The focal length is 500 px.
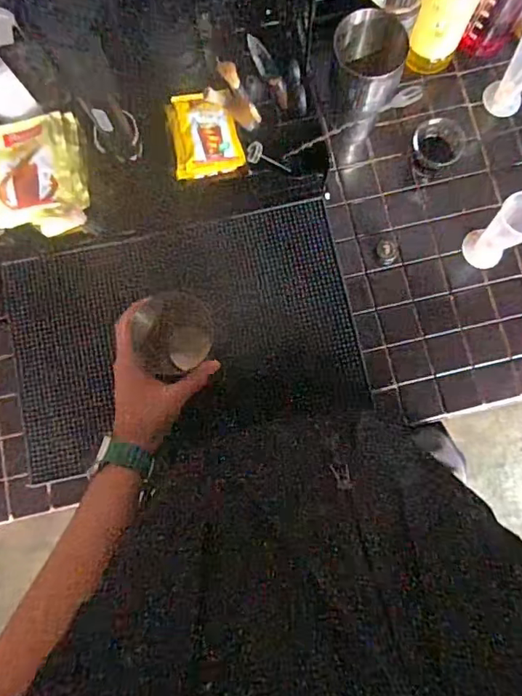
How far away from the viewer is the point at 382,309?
2.127ft

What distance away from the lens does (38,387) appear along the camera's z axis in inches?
25.91

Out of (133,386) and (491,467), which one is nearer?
(133,386)

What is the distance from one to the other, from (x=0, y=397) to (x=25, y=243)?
20.2 centimetres

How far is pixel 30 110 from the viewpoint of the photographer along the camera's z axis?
0.581m

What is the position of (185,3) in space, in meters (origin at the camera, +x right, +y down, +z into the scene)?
(-0.082, -0.379, 0.528)

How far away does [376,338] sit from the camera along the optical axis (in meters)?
0.645

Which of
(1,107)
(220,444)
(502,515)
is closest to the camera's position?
(220,444)

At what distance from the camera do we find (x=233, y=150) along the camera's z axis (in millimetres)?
575

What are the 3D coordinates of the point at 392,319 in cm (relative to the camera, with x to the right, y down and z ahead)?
(17.2, -3.9, 64.5)

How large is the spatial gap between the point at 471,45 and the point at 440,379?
46.6 cm

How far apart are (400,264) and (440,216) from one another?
3.52 inches

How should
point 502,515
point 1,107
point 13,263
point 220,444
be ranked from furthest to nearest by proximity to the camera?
point 502,515 > point 13,263 > point 1,107 > point 220,444

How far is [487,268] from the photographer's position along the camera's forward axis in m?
0.649

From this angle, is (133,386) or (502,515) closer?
(133,386)

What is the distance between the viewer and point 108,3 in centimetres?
50.5

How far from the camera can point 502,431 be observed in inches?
58.18

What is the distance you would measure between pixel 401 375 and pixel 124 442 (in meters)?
0.344

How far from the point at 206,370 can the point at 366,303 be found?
0.249 meters

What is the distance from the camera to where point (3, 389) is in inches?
26.11

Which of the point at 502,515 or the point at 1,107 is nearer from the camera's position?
the point at 1,107

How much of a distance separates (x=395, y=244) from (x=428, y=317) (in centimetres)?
10.6

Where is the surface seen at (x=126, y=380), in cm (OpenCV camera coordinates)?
(-13.9, 3.1, 52.9)
